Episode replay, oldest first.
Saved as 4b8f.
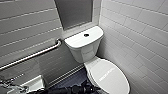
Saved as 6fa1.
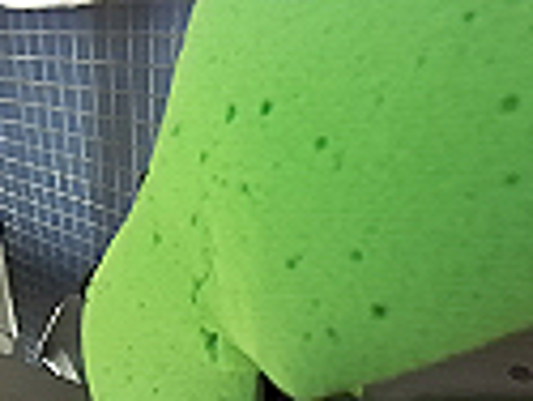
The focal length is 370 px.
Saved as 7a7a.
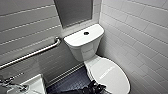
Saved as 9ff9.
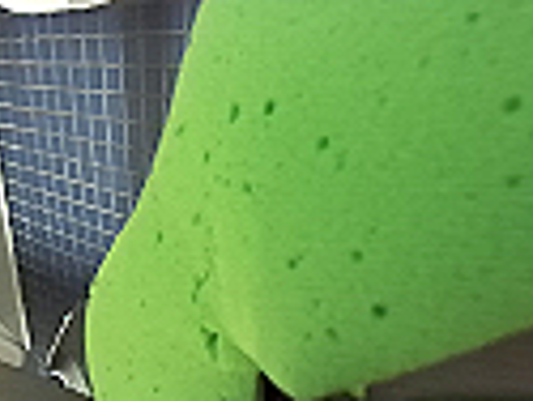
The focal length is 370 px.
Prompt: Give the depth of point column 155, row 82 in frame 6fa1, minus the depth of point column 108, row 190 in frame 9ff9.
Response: -12.5 cm

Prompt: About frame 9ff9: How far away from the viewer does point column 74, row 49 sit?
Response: 69.7 cm

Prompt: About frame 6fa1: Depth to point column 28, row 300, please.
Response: 105.9 cm

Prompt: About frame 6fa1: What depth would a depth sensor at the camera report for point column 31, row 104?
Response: 79.4 cm

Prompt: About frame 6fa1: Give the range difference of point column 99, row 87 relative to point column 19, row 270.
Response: -33.1 cm

